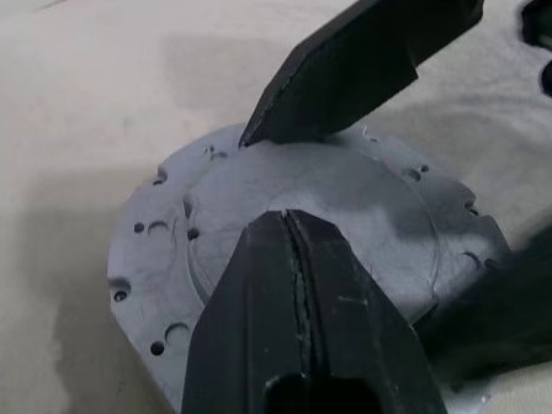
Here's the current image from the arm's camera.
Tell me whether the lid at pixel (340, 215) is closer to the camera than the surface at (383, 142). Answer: yes
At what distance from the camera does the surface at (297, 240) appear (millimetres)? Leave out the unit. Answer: 82
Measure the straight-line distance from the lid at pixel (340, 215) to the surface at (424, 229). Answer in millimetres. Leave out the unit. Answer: 19
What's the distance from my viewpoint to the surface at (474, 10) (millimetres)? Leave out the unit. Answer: 122
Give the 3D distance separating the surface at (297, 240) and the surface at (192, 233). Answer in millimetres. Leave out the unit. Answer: 35
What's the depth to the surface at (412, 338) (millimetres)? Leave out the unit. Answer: 66
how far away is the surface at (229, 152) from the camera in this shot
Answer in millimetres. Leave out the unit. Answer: 127
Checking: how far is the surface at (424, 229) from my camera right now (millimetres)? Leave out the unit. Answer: 113
